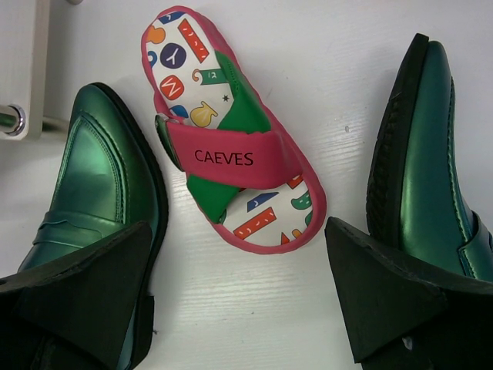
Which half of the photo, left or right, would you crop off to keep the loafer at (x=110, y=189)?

right

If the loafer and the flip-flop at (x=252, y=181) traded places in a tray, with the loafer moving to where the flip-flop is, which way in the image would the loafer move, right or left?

right

